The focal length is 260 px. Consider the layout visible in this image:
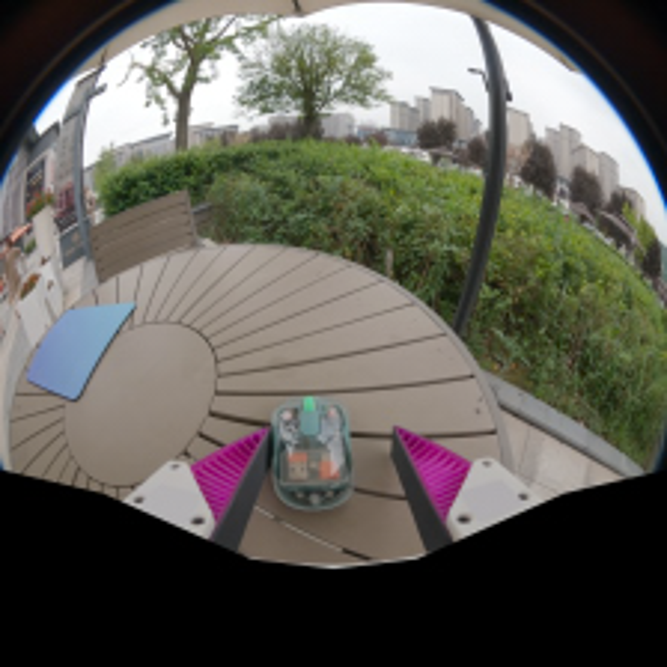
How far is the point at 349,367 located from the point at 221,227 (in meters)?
2.713

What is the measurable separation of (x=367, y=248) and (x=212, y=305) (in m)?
1.547

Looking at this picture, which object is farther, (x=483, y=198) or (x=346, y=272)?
(x=483, y=198)

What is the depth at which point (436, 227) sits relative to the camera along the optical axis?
4.286 feet

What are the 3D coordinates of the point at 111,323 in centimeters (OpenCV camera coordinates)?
(-35.6, -1.5, 29.9)

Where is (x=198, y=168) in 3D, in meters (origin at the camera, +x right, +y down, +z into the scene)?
(-1.809, -2.188, 2.585)

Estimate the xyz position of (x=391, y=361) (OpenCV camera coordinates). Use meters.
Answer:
(0.062, 0.031, 0.276)

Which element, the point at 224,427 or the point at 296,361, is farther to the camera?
the point at 296,361

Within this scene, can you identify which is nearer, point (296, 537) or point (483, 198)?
point (296, 537)

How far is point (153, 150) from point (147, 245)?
4.325 meters

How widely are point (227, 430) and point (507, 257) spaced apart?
1.476 metres

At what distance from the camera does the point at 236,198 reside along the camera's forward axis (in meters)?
2.145

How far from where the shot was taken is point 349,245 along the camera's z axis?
1.732 metres

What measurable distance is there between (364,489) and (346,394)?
3.69 inches

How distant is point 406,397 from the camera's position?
239 mm

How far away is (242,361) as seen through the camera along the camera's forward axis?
0.878 feet

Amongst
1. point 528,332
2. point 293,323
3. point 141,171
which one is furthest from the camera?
point 141,171

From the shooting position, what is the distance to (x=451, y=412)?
0.734ft

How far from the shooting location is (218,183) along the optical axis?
2250 mm

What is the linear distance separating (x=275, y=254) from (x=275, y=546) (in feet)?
1.538

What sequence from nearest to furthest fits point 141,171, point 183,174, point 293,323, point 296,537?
point 296,537 → point 293,323 → point 141,171 → point 183,174

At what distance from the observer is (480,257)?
0.615 m

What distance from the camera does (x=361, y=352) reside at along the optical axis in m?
0.284
